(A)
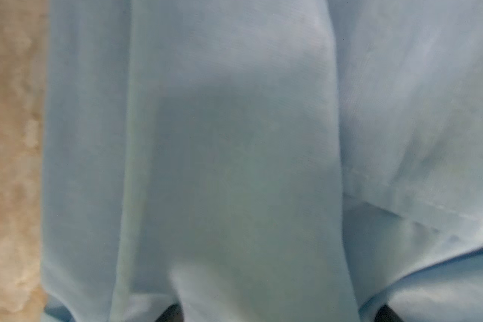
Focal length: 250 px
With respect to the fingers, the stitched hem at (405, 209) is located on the right.
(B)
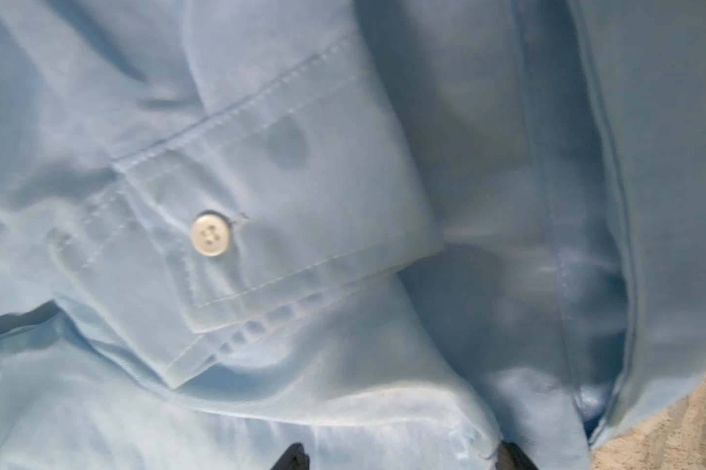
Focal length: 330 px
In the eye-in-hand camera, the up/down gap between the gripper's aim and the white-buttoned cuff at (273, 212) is 6.0 cm up.
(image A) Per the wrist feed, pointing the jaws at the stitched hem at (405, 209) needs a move up.
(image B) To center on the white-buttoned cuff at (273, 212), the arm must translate left.
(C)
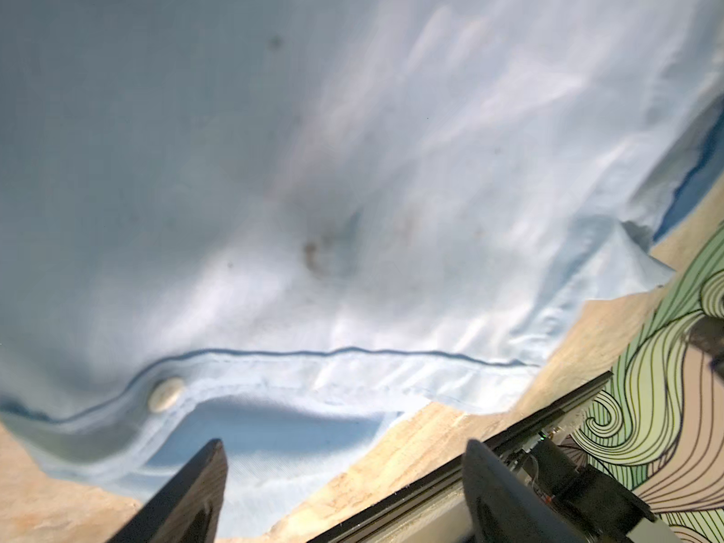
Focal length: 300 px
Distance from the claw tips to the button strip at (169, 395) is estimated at 6.0 cm.
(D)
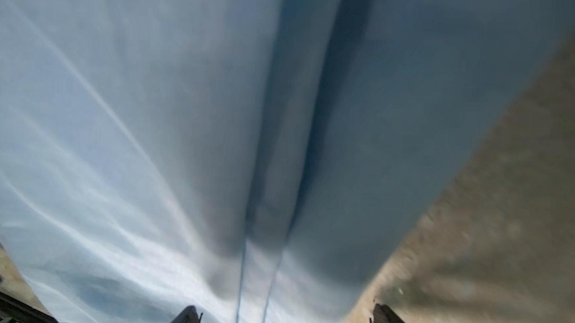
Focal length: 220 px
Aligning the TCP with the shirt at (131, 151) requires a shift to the left.
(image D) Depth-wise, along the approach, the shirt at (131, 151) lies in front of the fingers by 1.4 cm.
